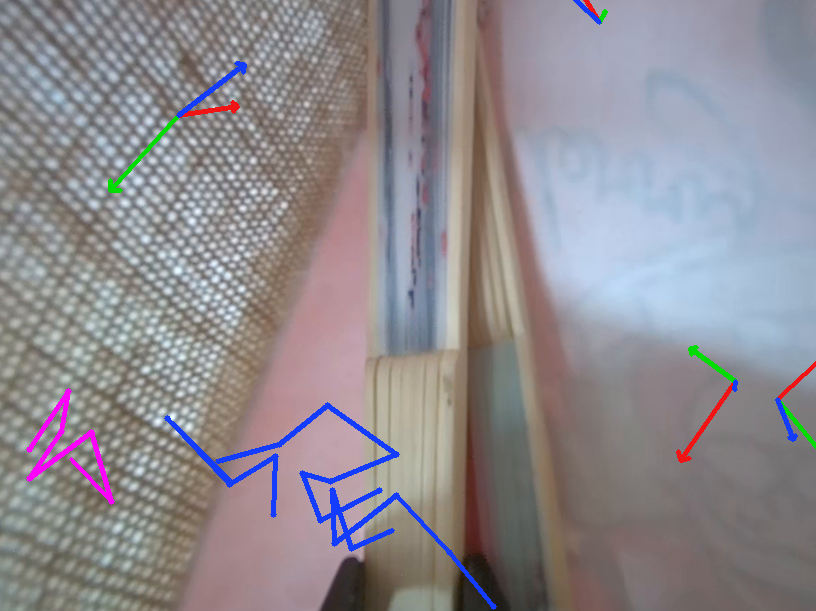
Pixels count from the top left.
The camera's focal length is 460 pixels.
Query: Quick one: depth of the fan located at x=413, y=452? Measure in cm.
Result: roughly 10.1 centimetres
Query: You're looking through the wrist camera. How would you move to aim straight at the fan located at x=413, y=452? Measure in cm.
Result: 0.1 centimetres to the left, then 1.6 centimetres up
